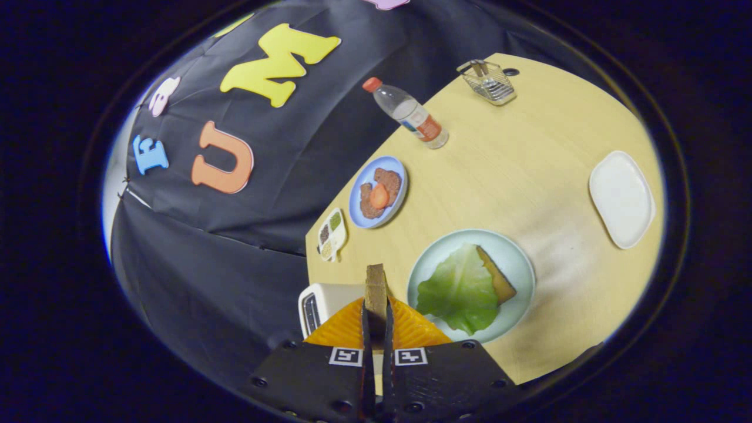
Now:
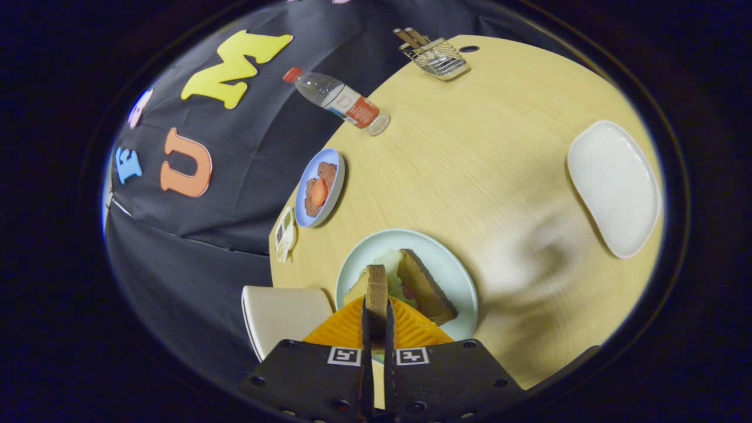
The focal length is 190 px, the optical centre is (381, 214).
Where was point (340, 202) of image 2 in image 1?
[403, 207]
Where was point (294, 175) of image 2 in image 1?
[337, 178]
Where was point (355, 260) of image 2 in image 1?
[428, 258]
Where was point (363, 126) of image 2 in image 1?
[428, 140]
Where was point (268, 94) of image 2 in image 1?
[318, 96]
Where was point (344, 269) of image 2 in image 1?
[417, 267]
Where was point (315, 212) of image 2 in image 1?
[375, 214]
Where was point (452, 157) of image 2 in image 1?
[508, 175]
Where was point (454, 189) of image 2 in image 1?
[511, 200]
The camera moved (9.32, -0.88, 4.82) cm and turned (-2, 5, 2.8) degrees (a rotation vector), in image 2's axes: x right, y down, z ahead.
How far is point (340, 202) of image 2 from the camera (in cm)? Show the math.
Same point in image 1: (403, 207)
Lens distortion: small
Without the rotation = (403, 207) rotated by (2, -5, -2.8) degrees = (386, 200)
Disparity in x = 386 - 340 = 46 px
Pixels from centre = 386 - 381 = 5 px
Depth = (focal length · move right - pixels from centre · move ahead) / disparity = (190 · 9.32 - 5 · 4.82) / 46 = (1770.8 - 24.1) / 46 = 1746.7 / 46 = 38.0 cm
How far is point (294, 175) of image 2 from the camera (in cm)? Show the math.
Same point in image 1: (337, 178)
Lens distortion: too large to triangulate
Depth ≈ 68.2 cm
